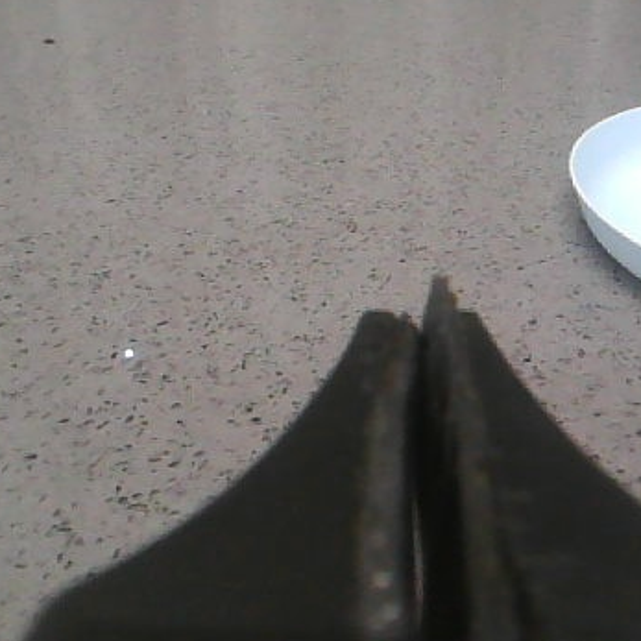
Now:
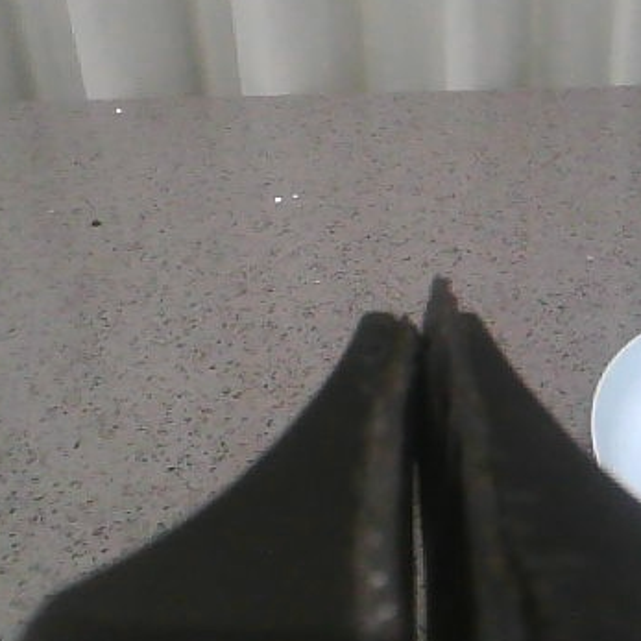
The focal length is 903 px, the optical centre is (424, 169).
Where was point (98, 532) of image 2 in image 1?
[23, 239]
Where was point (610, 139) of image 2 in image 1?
[592, 17]
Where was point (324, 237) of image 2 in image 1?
[291, 63]
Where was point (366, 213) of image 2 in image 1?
[337, 51]
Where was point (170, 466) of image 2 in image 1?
[110, 199]
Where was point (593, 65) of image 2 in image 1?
out of view
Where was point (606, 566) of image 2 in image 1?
on the gripper
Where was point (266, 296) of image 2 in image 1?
[227, 96]
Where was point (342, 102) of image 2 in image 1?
out of view
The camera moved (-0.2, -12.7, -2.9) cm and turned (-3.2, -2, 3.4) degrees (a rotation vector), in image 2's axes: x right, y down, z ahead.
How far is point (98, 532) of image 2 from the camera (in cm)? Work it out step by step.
Match in image 1: (23, 239)
Lens distortion: small
Without the rotation = (23, 239) rotated by (3.2, 2, -3.4) degrees = (65, 210)
Shift in y = 210 - 532 = -322 px
Pixels from centre = 210 - 169 = 41 px
Depth = (focal length · move down - pixels from centre · move ahead) / shift = (903 · (-12.7) - 41 · (-2.9)) / (-322) = (-11468.1 - (-118.9)) / (-322) = -11349.2 / (-322) = 35.2 cm
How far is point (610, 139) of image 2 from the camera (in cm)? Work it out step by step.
Match in image 1: (592, 17)
Lens distortion: small
Without the rotation = (592, 17) rotated by (3.2, 2, -3.4) degrees = (616, -48)
Shift in y = -48 - 139 = -187 px
Pixels from centre = -48 - 169 = -217 px
Depth = (focal length · move down - pixels from centre · move ahead) / shift = (903 · (-12.7) - (-217) · (-2.9)) / (-187) = (-11468.1 - 629.3) / (-187) = -12097.4 / (-187) = 64.7 cm
